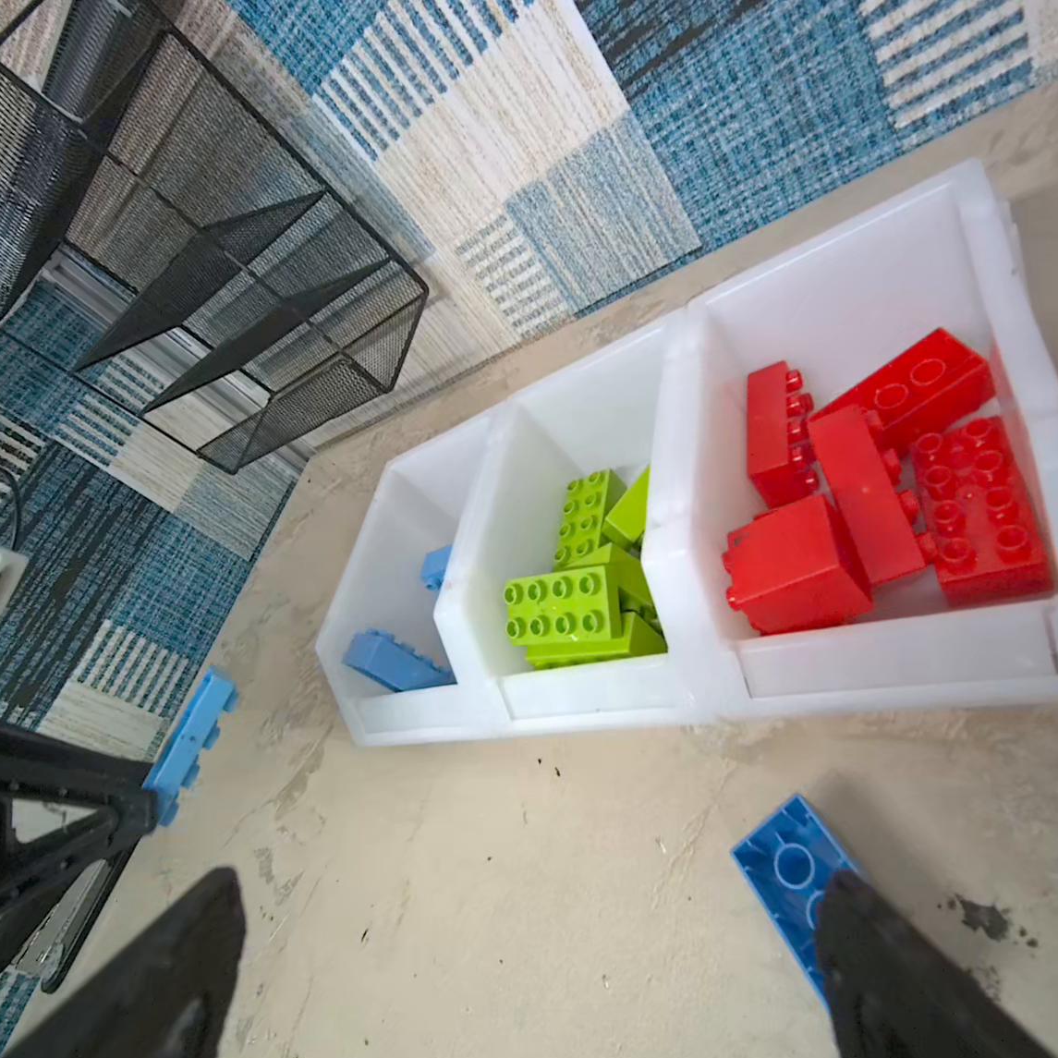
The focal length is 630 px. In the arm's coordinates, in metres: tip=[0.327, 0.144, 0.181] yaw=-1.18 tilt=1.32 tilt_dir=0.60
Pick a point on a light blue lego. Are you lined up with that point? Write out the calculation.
Light blue lego: pixel (200, 725)
Where the gripper would land, going straight down: (875, 1045)
Gap right in the image: about -0.187 m
Gap up in the image: about 0.102 m
Image right, in the arm's axes = (cos(yaw), sin(yaw)) = (cos(-1.18), sin(-1.18)) = (0.381, -0.925)
Image up, in the arm's axes = (-sin(yaw), cos(yaw)) = (0.925, 0.381)
Move = gap right * image right + gap up * image up = -0.187 * (0.381, -0.925) + 0.102 * (0.925, 0.381) = (0.023, 0.212) m
New position = tip + move = (0.327, 0.144) + (0.023, 0.212) = (0.350, 0.356) m
Length of the move = sqrt(0.023^2 + 0.212^2) = 0.213 m
Lined up (within 0.02 m)? 0.213 >= 0.02, so no
